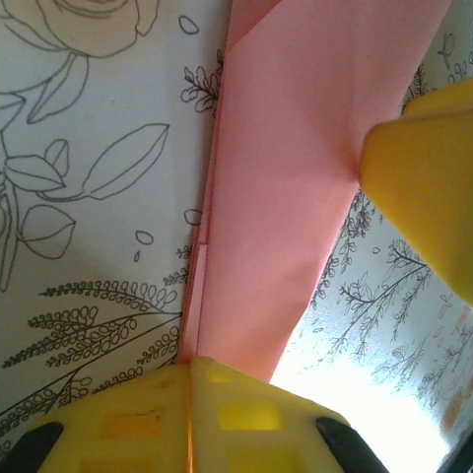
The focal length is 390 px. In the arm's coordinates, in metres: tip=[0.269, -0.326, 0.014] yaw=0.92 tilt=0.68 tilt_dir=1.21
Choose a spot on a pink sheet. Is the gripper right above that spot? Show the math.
Pink sheet: at (318, 71)
Going straight down, the gripper lands at: (187, 377)
Offset right in the picture ≈ 0.033 m
Offset up in the picture ≈ 0.070 m
Picture right, in the arm's axes = (cos(yaw), sin(yaw)) = (cos(0.92), sin(0.92)) = (0.606, 0.796)
Picture up, in the arm's axes = (-sin(yaw), cos(yaw)) = (-0.796, 0.606)
Move = offset right × picture right + offset up × picture up = 0.033 × (0.606, 0.796) + 0.070 × (-0.796, 0.606) = (-0.036, 0.069) m
Goal = tip + move = (0.269, -0.326) + (-0.036, 0.069) = (0.233, -0.257) m
Distance to move = √((-0.036)² + 0.069²) = 0.078 m
Lined up (within 0.02 m)? 0.078 ≥ 0.02, so no
